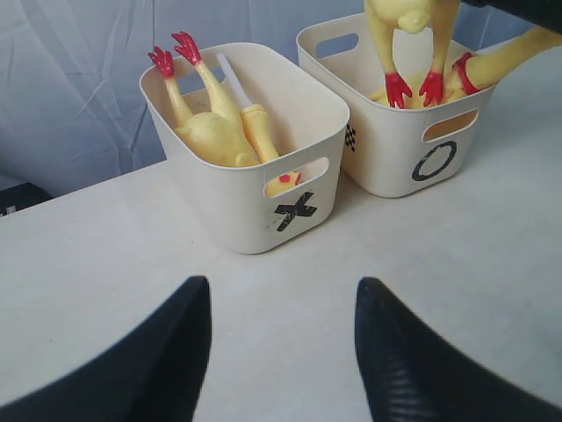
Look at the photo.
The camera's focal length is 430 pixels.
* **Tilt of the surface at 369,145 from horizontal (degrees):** 82°
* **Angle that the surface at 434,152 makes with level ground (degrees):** 83°
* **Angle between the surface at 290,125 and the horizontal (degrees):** 83°
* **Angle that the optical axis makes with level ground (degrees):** 46°
